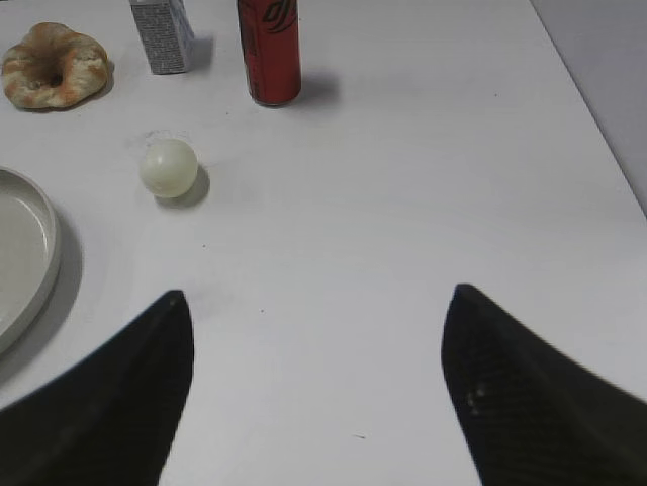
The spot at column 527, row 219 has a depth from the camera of 0.406 metres.
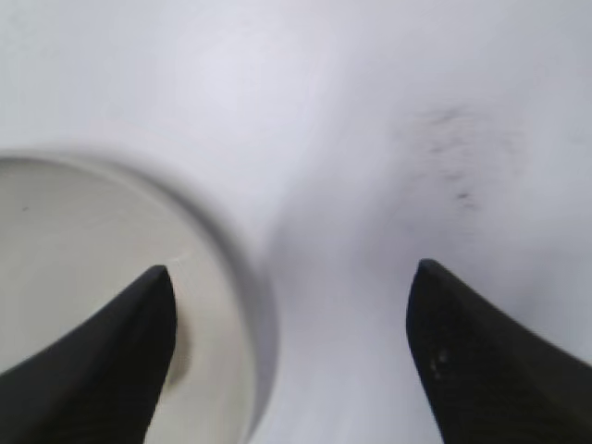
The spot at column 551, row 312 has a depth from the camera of 0.205 metres.
